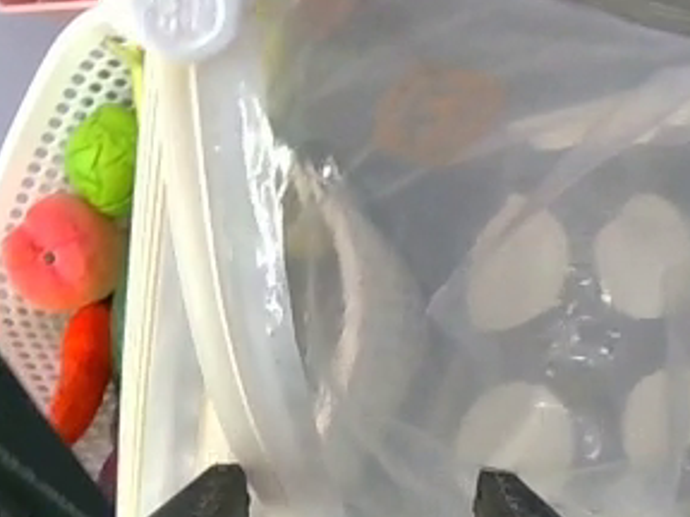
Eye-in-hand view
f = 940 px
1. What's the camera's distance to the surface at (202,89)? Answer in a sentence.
The surface at (202,89) lies at roughly 14.0 centimetres from the camera.
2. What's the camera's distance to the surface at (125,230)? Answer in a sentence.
The surface at (125,230) lies at roughly 64.9 centimetres from the camera.
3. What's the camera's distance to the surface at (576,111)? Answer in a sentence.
The surface at (576,111) lies at roughly 43.8 centimetres from the camera.
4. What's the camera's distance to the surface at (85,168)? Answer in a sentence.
The surface at (85,168) lies at roughly 61.4 centimetres from the camera.
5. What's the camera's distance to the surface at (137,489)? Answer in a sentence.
The surface at (137,489) lies at roughly 16.2 centimetres from the camera.
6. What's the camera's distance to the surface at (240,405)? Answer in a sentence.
The surface at (240,405) lies at roughly 14.6 centimetres from the camera.
